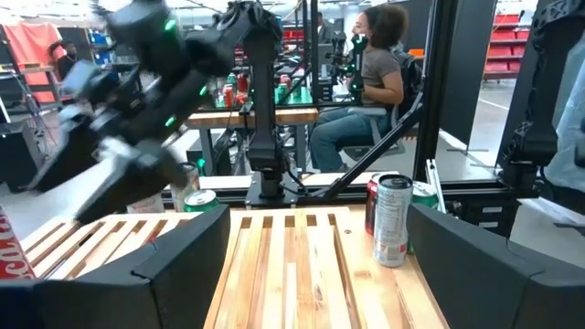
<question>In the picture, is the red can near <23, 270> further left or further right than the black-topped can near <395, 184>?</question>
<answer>Left</answer>
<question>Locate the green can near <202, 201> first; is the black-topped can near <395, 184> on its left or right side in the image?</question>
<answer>Right</answer>
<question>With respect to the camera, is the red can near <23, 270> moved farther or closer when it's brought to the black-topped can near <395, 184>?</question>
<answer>Farther</answer>
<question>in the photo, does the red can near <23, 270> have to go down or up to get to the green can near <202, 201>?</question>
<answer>Up</answer>
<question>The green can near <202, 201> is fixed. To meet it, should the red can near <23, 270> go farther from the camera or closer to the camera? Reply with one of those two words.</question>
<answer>Farther</answer>
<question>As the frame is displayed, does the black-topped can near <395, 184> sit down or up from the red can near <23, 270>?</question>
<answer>Up</answer>
